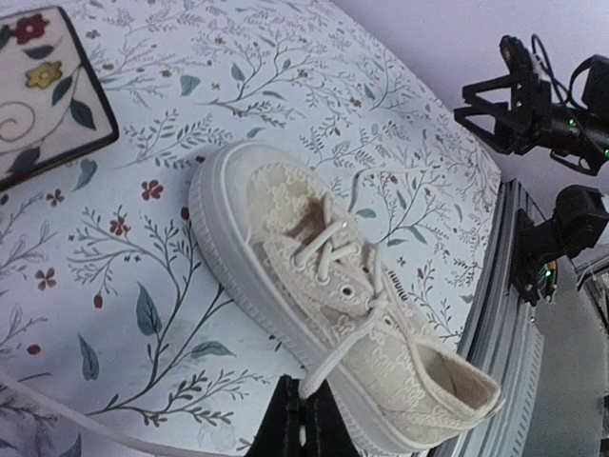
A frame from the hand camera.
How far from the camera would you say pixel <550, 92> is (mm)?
Close to 253 millimetres.
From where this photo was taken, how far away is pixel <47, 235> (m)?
Estimated at 0.157 metres.
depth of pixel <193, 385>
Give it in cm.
It's 16.3 centimetres away.
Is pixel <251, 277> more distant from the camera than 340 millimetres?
No.
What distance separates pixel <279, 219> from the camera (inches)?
Estimated at 8.0 inches.
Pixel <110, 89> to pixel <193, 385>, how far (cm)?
Close to 23.6 centimetres.
